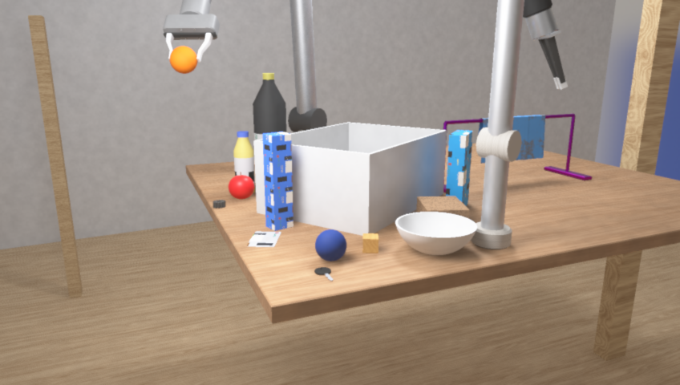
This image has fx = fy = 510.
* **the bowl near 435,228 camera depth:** 102.5 cm.
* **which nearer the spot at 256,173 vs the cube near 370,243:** The cube near 370,243.
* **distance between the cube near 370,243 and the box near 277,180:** 24.2 cm.
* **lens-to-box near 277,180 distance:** 105.1 cm.
